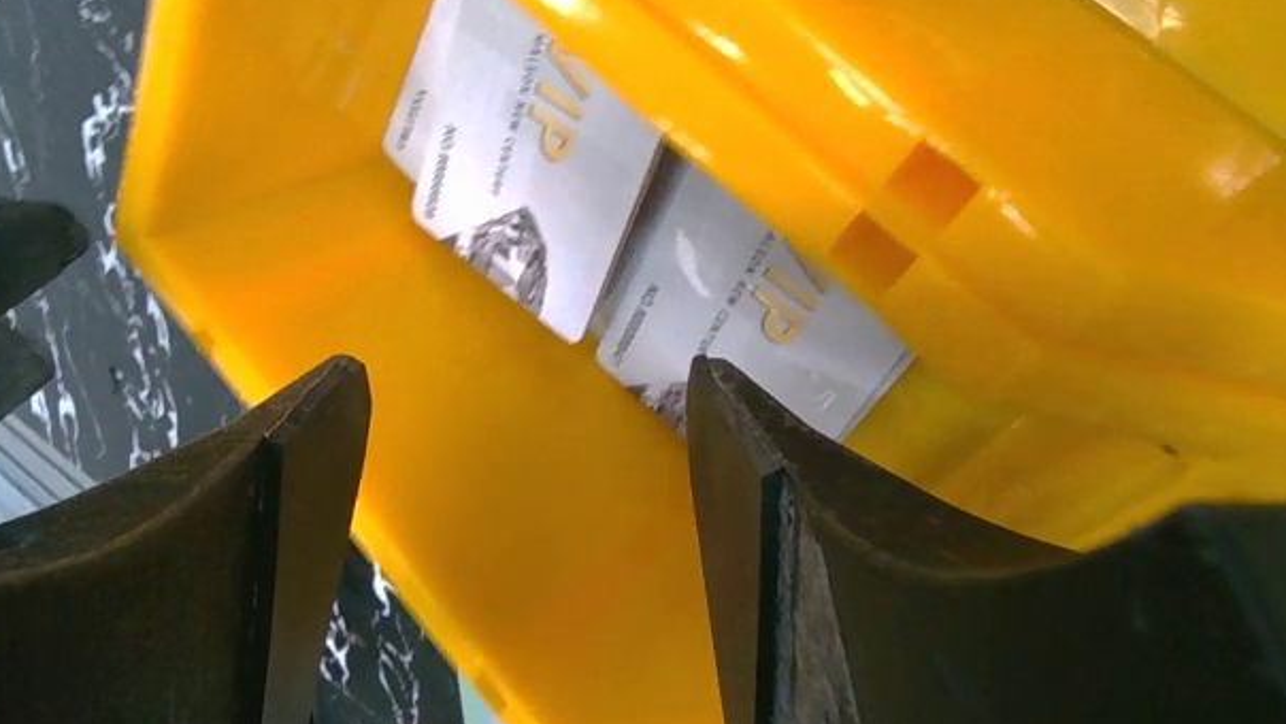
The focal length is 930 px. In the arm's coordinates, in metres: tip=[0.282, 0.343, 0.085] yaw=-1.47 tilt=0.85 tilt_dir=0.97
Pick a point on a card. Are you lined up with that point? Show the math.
Card: pixel (729, 299)
Spot straight below the gripper: (710, 277)
Error right in the image ≈ 0.005 m
Error up in the image ≈ -0.003 m
Image right, in the arm's axes = (cos(yaw), sin(yaw)) = (cos(-1.47), sin(-1.47)) = (0.101, -0.995)
Image up, in the arm's axes = (-sin(yaw), cos(yaw)) = (0.995, 0.101)
Move = error right * image right + error up * image up = 0.005 * (0.101, -0.995) + (-0.003) * (0.995, 0.101) = (-0.002, -0.005) m
New position = tip + move = (0.282, 0.343) + (-0.002, -0.005) = (0.280, 0.338) m
Length of the move = sqrt((-0.002)^2 + (-0.005)^2) = 0.005 m
Lined up (within 0.02 m)? 0.005 < 0.02, so yes
